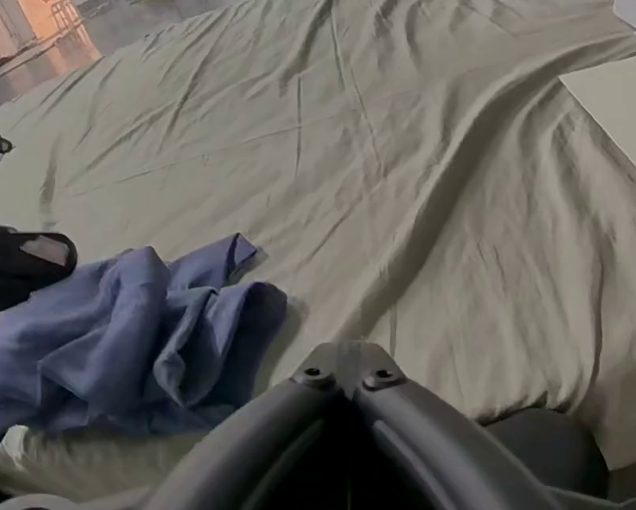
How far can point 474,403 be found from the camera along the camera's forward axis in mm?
248

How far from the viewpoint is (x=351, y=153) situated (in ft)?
1.445

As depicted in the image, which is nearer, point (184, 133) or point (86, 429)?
point (86, 429)

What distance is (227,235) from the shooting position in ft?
1.366

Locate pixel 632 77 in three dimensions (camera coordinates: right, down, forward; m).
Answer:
(0.325, -0.168, 0.366)

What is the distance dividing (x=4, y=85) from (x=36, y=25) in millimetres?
2122

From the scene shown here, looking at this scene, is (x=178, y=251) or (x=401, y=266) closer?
(x=401, y=266)

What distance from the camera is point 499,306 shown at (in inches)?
11.05

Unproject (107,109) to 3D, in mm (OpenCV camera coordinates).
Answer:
(-406, -259, 777)

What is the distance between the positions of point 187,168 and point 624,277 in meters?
0.461

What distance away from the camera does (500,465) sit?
0.067m

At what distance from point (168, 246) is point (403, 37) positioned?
1.379 feet

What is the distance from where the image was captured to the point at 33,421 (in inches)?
11.80

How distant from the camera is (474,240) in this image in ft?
1.055

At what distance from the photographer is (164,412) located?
291 mm

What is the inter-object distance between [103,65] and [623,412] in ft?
4.227

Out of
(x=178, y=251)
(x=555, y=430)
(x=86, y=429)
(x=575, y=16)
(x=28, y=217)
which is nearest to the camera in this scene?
(x=555, y=430)

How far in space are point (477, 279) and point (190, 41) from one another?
0.886 meters

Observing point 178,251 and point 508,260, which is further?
point 178,251

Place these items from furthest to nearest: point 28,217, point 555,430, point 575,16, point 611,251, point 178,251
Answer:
point 28,217 > point 575,16 > point 178,251 > point 611,251 > point 555,430

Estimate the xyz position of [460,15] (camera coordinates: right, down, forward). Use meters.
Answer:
(0.207, -0.342, 0.570)

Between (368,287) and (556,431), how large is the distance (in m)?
0.161

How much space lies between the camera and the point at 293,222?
1.316 feet
